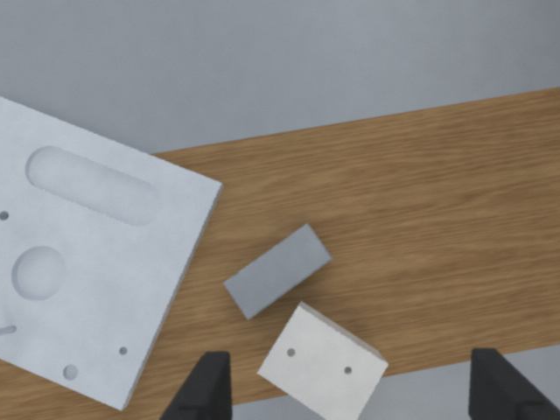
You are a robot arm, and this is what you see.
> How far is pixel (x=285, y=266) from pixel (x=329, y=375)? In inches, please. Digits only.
3.2
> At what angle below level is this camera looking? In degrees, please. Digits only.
80
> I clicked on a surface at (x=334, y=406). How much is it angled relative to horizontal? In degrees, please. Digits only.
0
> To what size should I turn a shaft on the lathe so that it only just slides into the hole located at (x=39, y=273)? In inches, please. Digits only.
1.7
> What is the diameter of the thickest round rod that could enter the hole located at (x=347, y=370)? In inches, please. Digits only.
0.2
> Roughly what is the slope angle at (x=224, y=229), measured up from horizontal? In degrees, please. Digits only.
0
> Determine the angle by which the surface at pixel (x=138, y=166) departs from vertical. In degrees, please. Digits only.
90
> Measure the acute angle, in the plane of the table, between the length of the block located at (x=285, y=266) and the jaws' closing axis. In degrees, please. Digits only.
35
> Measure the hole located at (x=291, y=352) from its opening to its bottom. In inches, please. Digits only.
0.2
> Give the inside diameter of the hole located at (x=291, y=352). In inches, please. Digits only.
0.2
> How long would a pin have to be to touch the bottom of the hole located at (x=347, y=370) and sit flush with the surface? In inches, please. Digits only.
0.2
